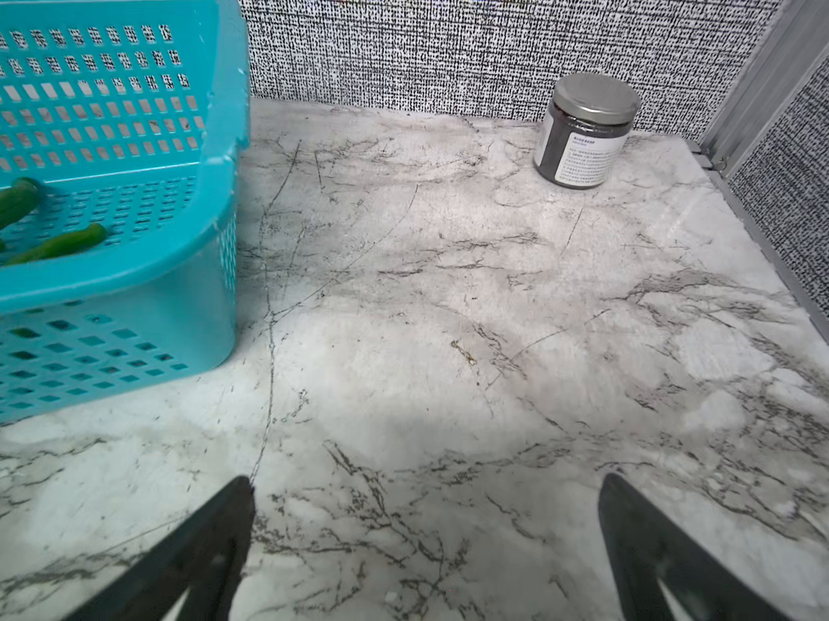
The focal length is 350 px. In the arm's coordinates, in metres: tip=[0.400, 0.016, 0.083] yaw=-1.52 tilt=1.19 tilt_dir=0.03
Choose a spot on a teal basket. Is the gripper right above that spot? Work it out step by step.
Teal basket: at (96, 100)
Going straight down, the gripper lands at: (419, 545)
Offset right in the picture ≈ -0.232 m
Offset up in the picture ≈ 0.231 m
Picture right, in the arm's axes = (cos(yaw), sin(yaw)) = (cos(-1.52), sin(-1.52)) = (0.051, -0.999)
Picture up, in the arm's axes = (-sin(yaw), cos(yaw)) = (0.999, 0.051)
Move = offset right · picture right + offset up · picture up = -0.232 · (0.051, -0.999) + 0.231 · (0.999, 0.051) = (0.219, 0.244) m
Goal = tip + move = (0.400, 0.016) + (0.219, 0.244) = (0.619, 0.260) m
Distance to move = √(0.219² + 0.244²) = 0.328 m
Lined up (within 0.02 m)? 0.328 ≥ 0.02, so no
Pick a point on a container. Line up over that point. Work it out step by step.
Container: at (593, 106)
Going straight down, the gripper lands at: (419, 545)
Offset right in the picture ≈ 0.122 m
Offset up in the picture ≈ 0.247 m
Picture right, in the arm's axes = (cos(yaw), sin(yaw)) = (cos(-1.52), sin(-1.52)) = (0.051, -0.999)
Picture up, in the arm's axes = (-sin(yaw), cos(yaw)) = (0.999, 0.051)
Move = offset right · picture right + offset up · picture up = 0.122 · (0.051, -0.999) + 0.247 · (0.999, 0.051) = (0.253, -0.109) m
Goal = tip + move = (0.400, 0.016) + (0.253, -0.109) = (0.653, -0.093) m
Distance to move = √(0.253² + (-0.109)²) = 0.275 m
Lined up to begin with (within 0.02 m)? 0.275 ≥ 0.02, so no
